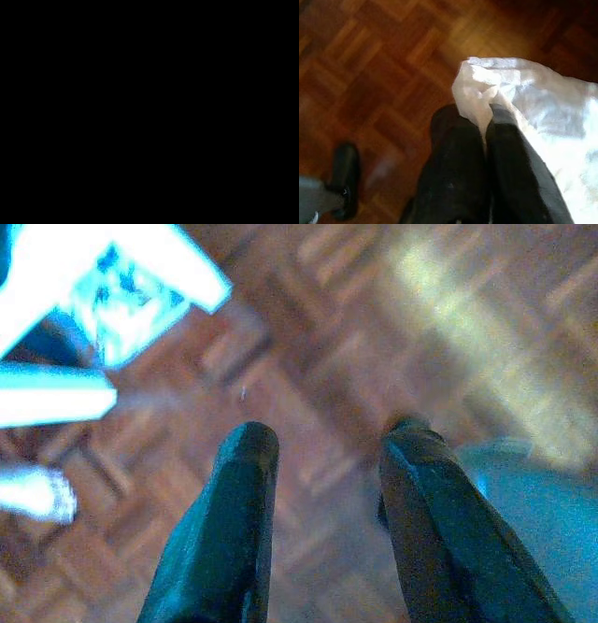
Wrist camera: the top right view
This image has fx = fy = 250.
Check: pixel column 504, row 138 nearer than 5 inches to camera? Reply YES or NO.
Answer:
YES
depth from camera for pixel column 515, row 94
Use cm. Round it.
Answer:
10 centimetres
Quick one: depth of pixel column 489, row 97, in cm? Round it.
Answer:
8 centimetres
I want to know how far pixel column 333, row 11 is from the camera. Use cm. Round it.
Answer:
70 centimetres
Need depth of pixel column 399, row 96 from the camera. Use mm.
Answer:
698 millimetres
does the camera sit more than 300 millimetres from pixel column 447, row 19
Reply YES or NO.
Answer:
YES
